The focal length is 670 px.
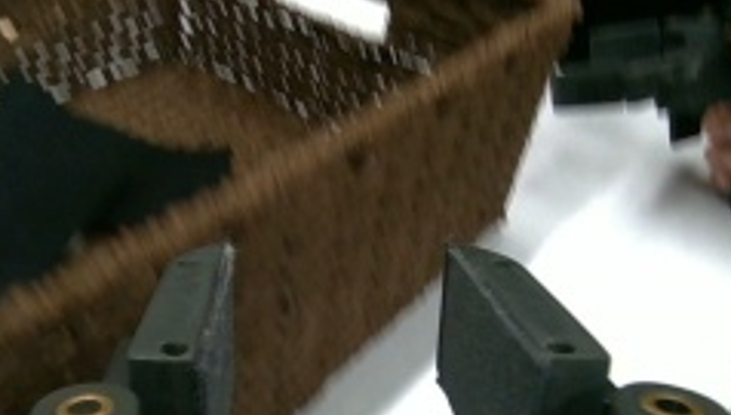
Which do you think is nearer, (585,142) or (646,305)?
(646,305)

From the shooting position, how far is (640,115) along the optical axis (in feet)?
1.70

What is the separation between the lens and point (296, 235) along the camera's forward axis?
192mm

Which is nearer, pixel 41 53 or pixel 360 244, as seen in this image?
pixel 360 244

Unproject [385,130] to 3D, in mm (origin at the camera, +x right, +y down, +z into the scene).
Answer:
(5, -23, 207)

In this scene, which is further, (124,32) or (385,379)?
(124,32)

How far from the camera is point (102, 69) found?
411mm

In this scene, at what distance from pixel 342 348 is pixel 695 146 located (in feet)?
1.10

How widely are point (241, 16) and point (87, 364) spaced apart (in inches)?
12.39

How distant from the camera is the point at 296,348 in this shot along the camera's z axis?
229 mm

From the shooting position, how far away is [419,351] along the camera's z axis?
29.3cm

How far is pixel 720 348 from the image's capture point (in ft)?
1.09

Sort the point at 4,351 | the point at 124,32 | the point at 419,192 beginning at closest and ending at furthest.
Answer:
the point at 4,351, the point at 419,192, the point at 124,32

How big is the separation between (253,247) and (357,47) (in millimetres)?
224

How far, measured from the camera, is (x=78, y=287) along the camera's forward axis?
0.13m

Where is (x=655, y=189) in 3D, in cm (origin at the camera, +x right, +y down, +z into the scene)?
(17.5, -1.0, 43.8)

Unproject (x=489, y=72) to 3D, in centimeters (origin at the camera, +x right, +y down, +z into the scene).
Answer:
(4.4, -4.9, 25.6)

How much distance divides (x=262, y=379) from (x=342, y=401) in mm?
57

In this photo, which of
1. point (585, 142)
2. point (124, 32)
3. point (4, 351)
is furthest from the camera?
point (585, 142)

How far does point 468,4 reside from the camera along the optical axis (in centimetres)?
33.4

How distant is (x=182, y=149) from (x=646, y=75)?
0.25m

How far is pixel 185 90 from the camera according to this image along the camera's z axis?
16.89 inches

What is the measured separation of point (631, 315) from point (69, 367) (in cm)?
27.9
